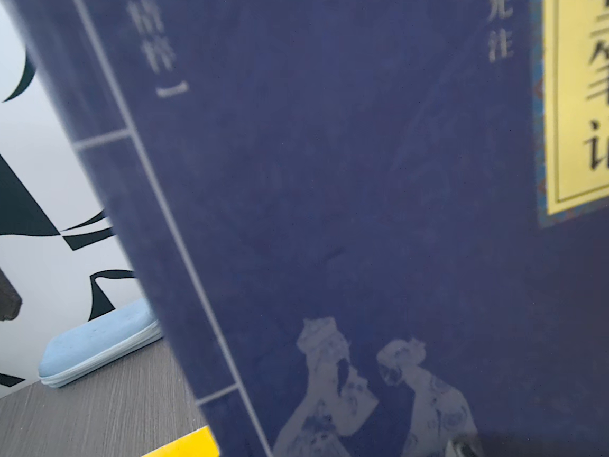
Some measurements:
> What's the distance to the surface at (606,363) from the camera position in cm?
8.4 cm.
> What's the distance to the surface at (306,14) from the camera position in cm?
6.3 cm.
> Is the surface at (313,182) further away from the camera than the surface at (147,440)? True or false?
False.
> How far from the surface at (511,0) is the surface at (306,14) in cm?
3.9 cm.
> Please give distance of the surface at (606,363) from the surface at (147,440). Use cm.
45.4 cm.
> When you look at this picture and think about how far things are from the camera, which would you say is nearer, the surface at (95,365) or the surface at (511,0)?
The surface at (511,0).
